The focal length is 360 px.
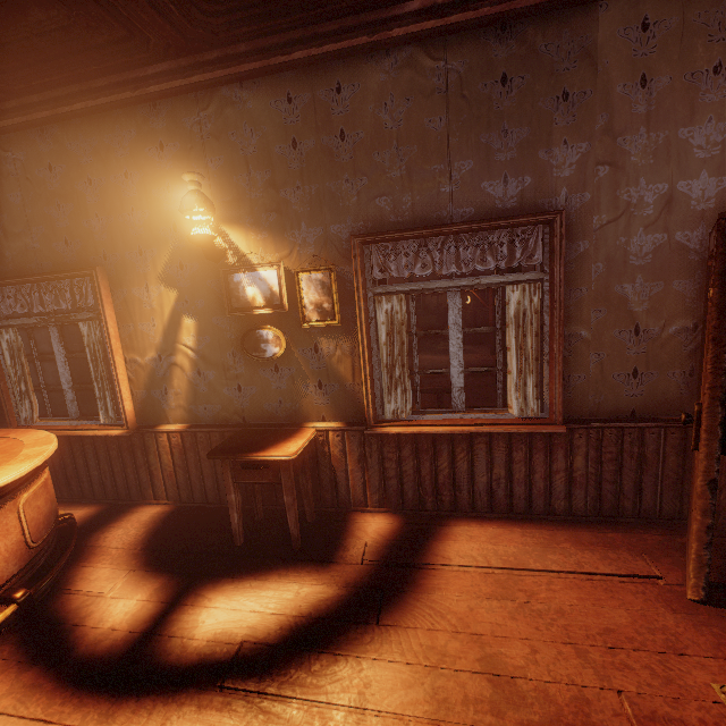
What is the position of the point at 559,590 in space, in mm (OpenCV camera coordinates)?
(1272, 1470, 2346)

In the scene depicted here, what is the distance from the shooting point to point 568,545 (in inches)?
108

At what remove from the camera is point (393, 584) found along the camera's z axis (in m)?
2.51

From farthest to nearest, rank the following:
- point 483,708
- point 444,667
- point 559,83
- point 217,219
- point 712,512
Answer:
point 217,219 → point 559,83 → point 712,512 → point 444,667 → point 483,708

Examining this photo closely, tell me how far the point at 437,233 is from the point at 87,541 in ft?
13.3

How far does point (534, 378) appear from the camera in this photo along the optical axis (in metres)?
2.87

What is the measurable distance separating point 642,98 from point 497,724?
12.3ft

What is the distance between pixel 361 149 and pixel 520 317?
180cm

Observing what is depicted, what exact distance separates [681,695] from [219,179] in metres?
4.38

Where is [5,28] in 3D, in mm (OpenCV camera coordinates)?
(-2424, -2263, 2459)

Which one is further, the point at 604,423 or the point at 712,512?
the point at 604,423

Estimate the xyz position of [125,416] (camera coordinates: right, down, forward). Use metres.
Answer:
(-2.39, 0.54, 3.65)

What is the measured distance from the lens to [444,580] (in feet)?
8.23

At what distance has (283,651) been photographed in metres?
2.07

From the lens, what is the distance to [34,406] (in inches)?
154

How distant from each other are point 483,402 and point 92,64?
9214 mm

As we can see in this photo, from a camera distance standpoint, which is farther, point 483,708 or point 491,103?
point 491,103

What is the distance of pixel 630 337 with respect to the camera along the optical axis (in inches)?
107

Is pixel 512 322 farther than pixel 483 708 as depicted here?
Yes

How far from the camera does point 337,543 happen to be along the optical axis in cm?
298

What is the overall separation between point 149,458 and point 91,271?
1.91 m

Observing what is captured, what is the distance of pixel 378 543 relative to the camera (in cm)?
292

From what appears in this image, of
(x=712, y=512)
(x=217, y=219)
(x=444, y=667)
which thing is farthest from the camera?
(x=217, y=219)
